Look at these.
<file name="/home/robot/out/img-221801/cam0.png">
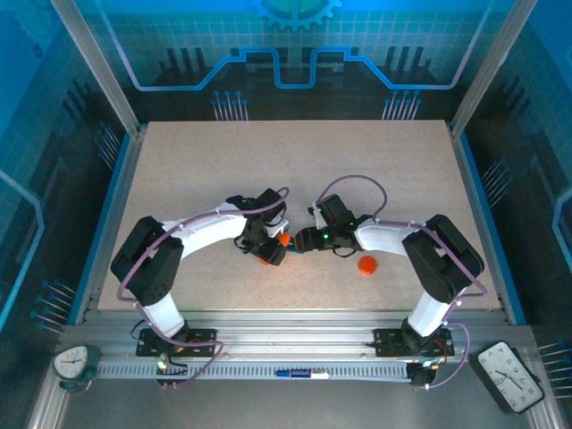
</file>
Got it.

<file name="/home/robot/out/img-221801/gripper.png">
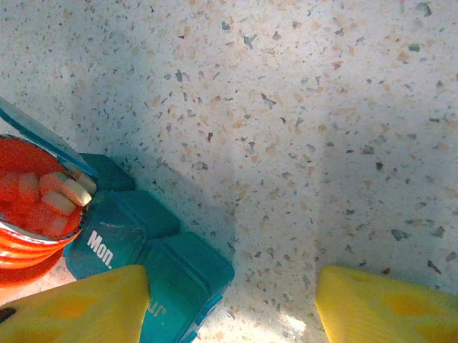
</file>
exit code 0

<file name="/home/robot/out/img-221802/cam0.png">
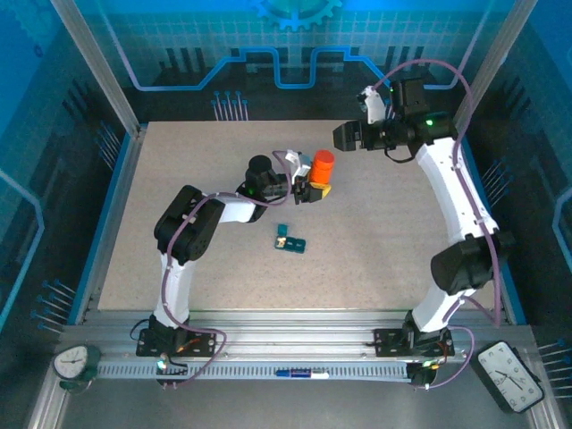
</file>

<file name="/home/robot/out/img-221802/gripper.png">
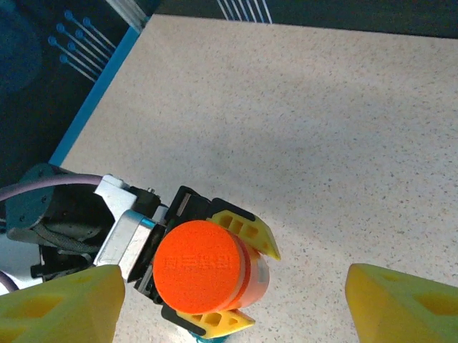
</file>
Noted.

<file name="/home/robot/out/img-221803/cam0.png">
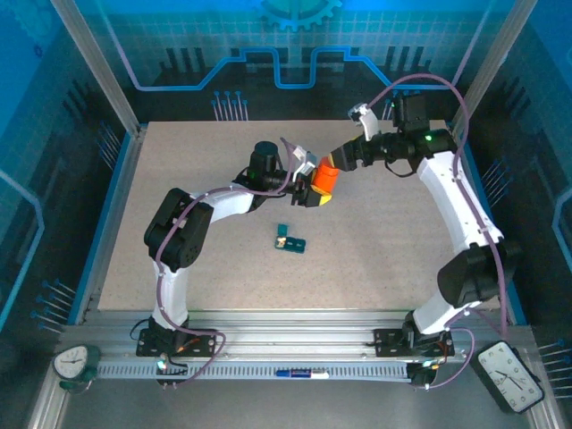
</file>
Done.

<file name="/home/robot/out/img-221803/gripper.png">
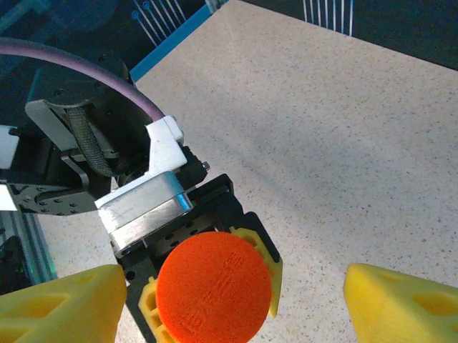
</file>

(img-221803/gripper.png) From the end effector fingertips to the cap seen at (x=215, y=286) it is 28 mm.
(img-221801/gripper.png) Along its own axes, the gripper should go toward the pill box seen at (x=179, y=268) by 18 mm left and 4 mm up.
